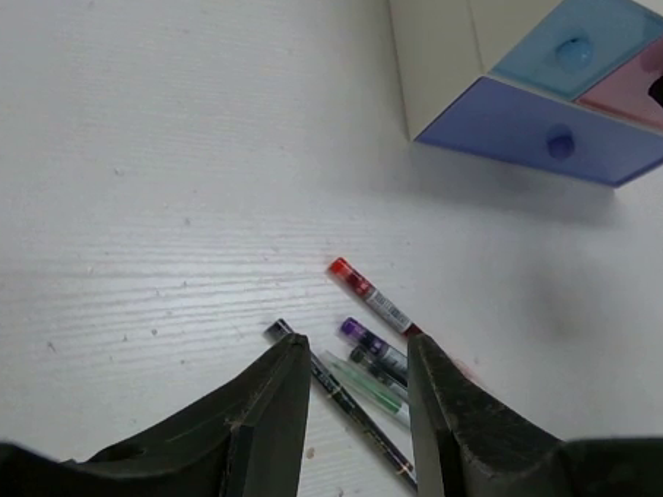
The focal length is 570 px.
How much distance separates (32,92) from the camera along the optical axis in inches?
11.74

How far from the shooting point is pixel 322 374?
30.1cm

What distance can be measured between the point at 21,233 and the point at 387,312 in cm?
18.9

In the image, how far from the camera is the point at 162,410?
267 millimetres

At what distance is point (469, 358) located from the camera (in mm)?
356

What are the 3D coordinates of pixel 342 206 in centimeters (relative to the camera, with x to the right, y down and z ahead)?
(0.7, -2.5, 35.7)

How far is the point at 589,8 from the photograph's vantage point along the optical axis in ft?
0.96

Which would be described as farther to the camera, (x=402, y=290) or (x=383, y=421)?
(x=402, y=290)

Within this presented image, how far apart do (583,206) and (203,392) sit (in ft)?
1.16

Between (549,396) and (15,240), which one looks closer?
(15,240)

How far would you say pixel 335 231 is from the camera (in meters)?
0.35

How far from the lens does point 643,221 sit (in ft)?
1.66

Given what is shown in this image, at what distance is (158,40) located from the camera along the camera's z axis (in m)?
0.34

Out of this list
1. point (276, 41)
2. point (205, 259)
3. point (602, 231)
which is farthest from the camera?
point (602, 231)

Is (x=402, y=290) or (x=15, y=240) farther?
(x=402, y=290)

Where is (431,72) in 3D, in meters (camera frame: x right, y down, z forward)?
(0.068, -0.119, 0.391)

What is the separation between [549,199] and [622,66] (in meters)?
0.14

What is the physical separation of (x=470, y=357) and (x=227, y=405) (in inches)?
11.31

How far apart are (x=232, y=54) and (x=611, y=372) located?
0.35 m

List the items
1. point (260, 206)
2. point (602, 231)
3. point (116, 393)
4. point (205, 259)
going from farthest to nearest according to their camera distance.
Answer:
point (602, 231) → point (260, 206) → point (205, 259) → point (116, 393)

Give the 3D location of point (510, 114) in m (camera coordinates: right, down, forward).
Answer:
(0.119, -0.088, 0.375)

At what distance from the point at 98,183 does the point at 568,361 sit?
32.4 cm

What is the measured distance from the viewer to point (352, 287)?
334 mm
